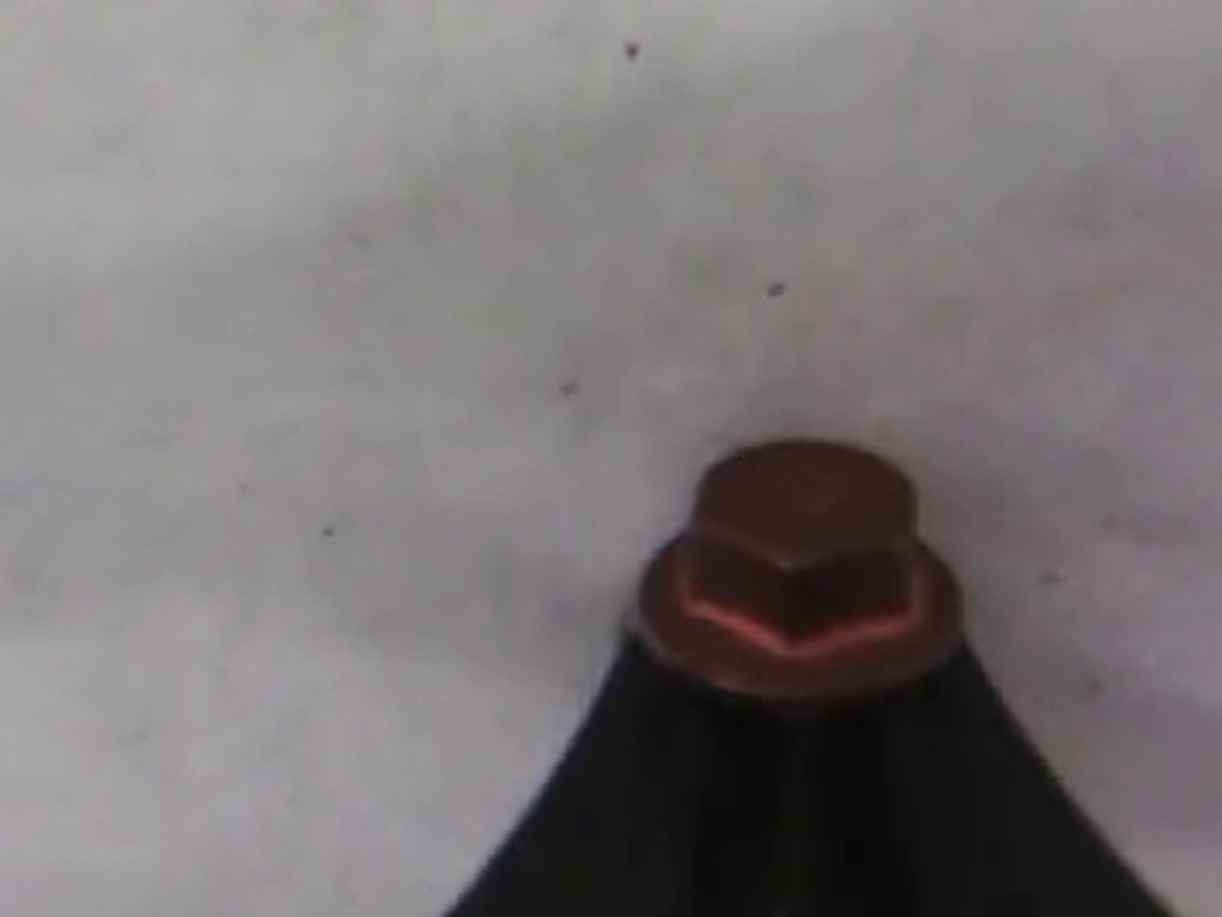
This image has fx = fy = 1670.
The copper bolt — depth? That's 10.8 cm.
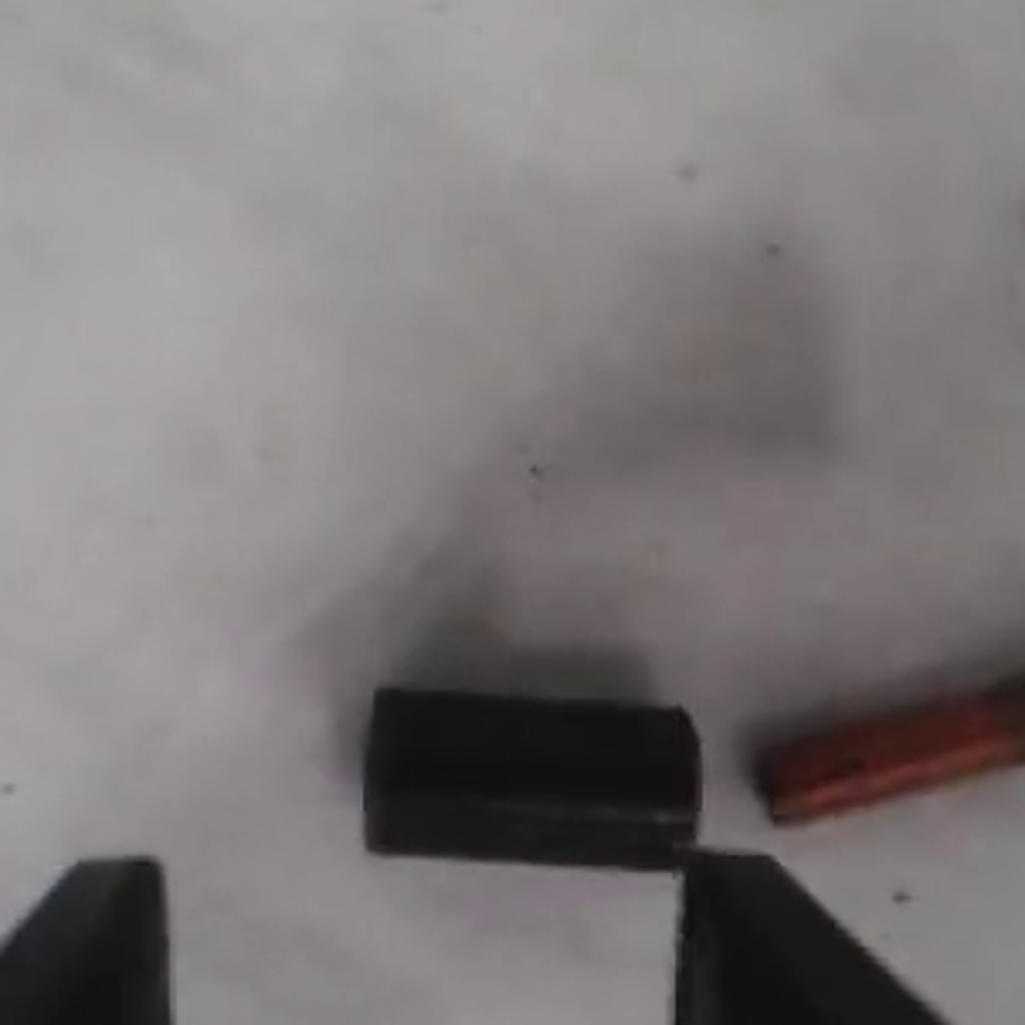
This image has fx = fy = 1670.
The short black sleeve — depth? That's 17.4 cm.
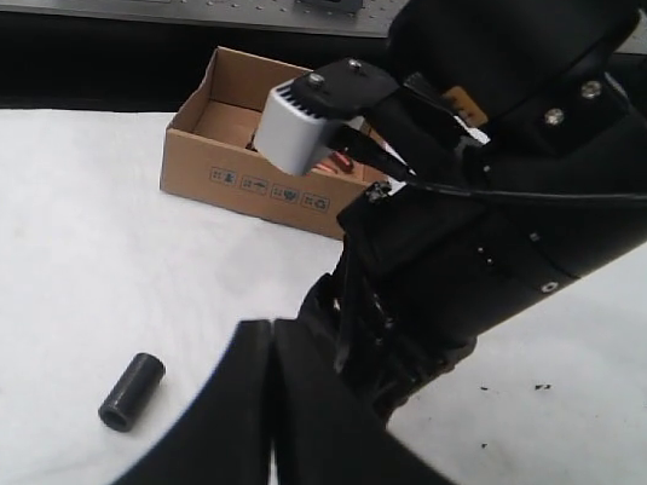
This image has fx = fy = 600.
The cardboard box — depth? That's 39.7 cm.
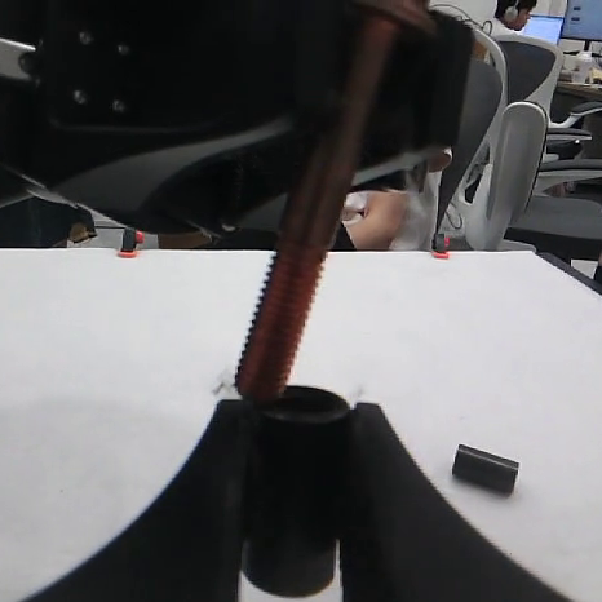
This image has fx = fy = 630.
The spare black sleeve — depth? That's 34.8 cm.
